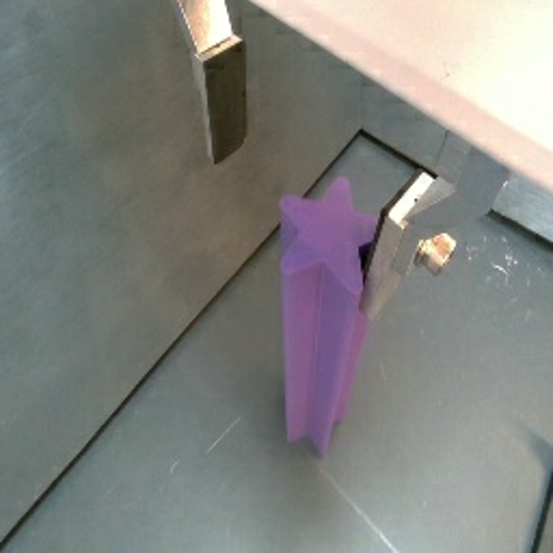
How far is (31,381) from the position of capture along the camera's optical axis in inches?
8.56

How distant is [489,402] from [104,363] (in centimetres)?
28.2

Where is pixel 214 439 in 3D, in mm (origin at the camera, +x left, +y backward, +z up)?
(39, -242, -86)

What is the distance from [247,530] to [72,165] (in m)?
0.216

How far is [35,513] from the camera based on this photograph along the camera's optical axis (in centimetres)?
22.3

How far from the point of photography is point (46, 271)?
221 mm

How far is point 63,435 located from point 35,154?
0.464 ft

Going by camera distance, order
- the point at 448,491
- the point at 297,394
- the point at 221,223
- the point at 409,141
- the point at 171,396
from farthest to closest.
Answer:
the point at 409,141, the point at 221,223, the point at 171,396, the point at 448,491, the point at 297,394

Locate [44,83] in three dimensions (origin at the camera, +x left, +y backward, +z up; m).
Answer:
(0.148, -0.219, 0.096)

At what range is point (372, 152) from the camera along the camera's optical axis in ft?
1.235

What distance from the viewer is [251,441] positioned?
24.0 cm

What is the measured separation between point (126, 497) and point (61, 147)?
182mm

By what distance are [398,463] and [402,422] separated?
23 millimetres

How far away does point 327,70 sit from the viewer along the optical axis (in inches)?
13.75

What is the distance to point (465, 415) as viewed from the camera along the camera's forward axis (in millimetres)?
244

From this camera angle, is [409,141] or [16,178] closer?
[16,178]

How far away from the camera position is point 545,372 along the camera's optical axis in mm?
257

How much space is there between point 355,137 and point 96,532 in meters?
0.367

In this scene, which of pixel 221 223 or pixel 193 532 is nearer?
pixel 193 532

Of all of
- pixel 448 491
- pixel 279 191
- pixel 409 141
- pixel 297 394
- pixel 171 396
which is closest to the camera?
pixel 297 394

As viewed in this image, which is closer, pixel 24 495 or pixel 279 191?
pixel 24 495

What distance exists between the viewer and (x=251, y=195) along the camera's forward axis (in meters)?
0.308

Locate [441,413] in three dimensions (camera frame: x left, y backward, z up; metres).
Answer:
(-0.125, -0.245, -0.074)
